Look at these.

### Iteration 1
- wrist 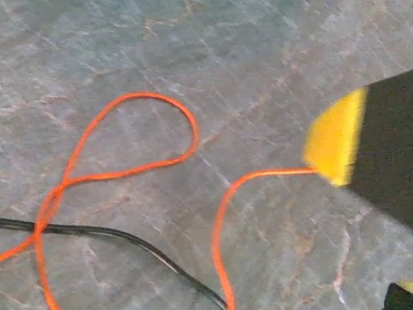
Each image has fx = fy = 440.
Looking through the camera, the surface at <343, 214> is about 0.249m away.
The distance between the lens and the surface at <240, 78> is 0.248m.
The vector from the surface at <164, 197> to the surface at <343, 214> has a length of 0.106m.
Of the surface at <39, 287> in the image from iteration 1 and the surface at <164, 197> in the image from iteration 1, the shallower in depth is the surface at <39, 287> in the image from iteration 1.

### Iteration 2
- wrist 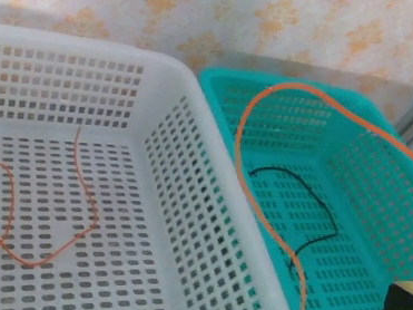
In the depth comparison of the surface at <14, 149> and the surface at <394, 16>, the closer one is the surface at <14, 149>.

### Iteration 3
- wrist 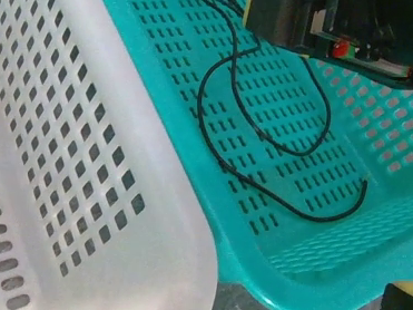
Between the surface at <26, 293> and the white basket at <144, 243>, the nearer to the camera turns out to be the white basket at <144, 243>.
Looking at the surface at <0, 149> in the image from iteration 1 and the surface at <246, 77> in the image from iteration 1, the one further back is the surface at <246, 77> in the image from iteration 1.
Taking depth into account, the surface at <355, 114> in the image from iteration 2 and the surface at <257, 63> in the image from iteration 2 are 0.144m apart.
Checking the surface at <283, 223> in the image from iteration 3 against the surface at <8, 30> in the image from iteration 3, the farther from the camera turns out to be the surface at <283, 223> in the image from iteration 3.
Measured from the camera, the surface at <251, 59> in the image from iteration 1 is 0.258m away.
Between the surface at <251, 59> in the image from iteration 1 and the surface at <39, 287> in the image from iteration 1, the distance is 0.169m.
